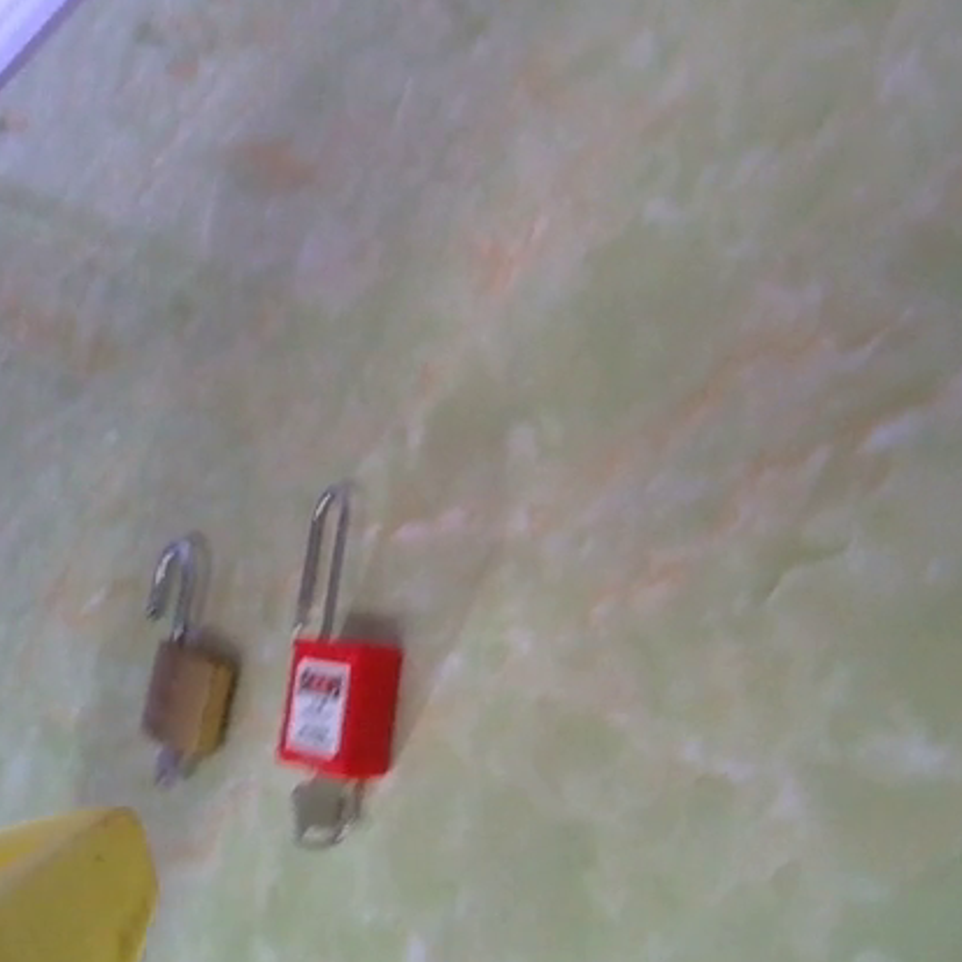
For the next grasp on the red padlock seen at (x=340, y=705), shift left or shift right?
Left.
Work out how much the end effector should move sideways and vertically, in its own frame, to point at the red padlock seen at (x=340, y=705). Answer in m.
0.084 m left / 0.126 m down.
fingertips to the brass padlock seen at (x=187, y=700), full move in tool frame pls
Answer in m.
0.164 m left / 0.165 m down / 0.230 m forward.
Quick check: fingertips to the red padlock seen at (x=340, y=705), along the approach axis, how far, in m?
About 0.179 m.
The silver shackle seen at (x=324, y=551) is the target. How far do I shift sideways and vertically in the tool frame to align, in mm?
104 mm left / 103 mm down.
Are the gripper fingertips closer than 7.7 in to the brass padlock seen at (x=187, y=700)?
No.
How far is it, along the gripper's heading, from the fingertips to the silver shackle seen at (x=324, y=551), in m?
About 0.246 m.
